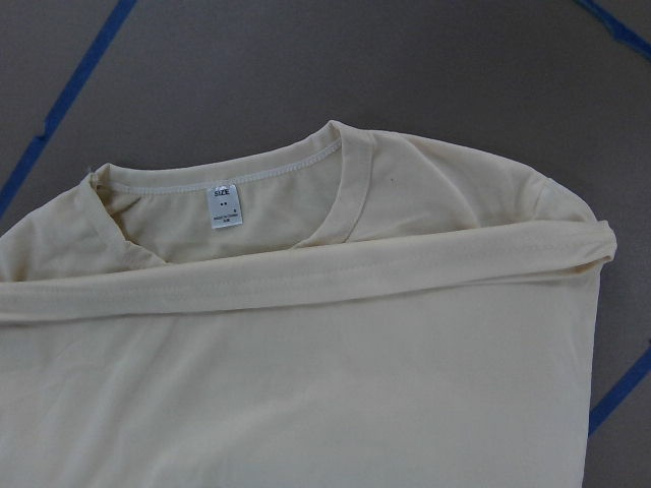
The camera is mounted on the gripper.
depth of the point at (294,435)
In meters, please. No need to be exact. approximately 0.31 m
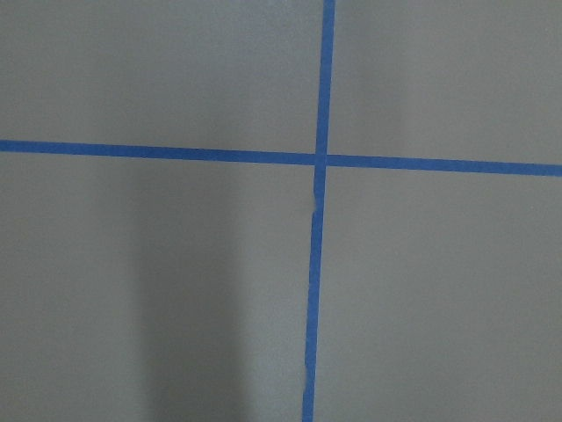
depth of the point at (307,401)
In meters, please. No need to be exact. approximately 0.36 m
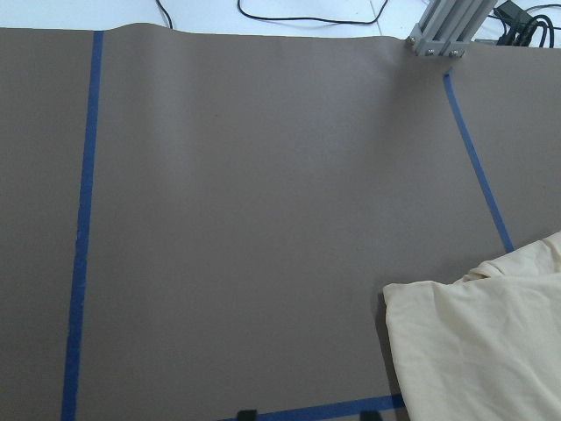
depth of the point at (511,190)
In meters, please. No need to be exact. approximately 0.44 m
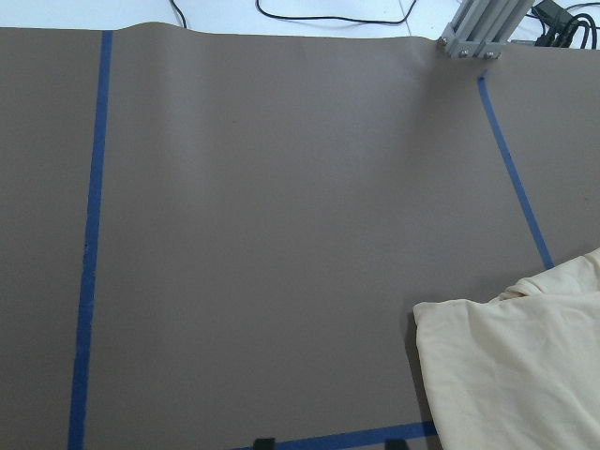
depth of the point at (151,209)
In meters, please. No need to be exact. approximately 0.37 m
